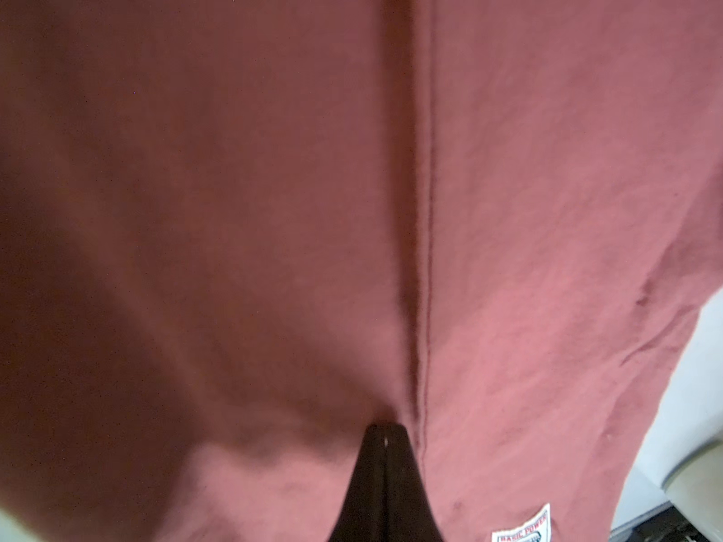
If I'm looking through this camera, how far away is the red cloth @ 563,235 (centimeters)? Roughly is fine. 8 centimeters.
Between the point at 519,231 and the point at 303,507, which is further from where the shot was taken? The point at 303,507.
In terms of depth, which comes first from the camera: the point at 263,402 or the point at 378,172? The point at 378,172.
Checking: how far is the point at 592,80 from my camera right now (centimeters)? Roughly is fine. 6 centimeters.
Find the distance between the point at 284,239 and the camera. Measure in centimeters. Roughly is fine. 6 centimeters.
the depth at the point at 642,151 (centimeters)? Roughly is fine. 7 centimeters.
